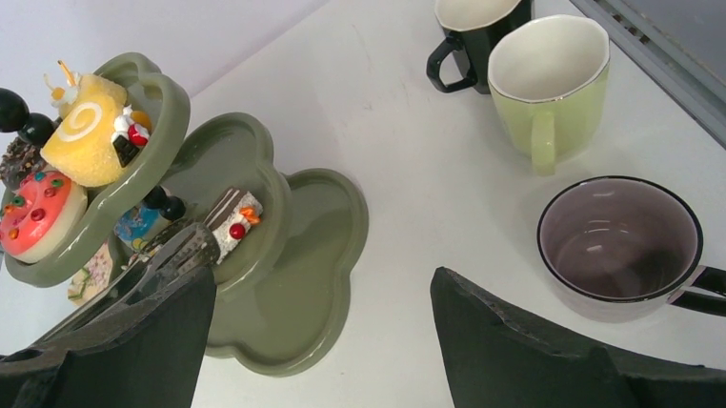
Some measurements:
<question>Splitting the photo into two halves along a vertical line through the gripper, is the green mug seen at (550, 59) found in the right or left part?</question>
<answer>right</answer>
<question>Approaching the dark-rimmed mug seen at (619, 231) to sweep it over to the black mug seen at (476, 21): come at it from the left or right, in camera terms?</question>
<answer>right</answer>
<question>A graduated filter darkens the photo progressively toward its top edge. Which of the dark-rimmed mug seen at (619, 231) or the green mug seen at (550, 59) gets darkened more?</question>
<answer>the green mug</answer>
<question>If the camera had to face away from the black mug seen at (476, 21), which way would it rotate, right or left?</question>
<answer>left</answer>
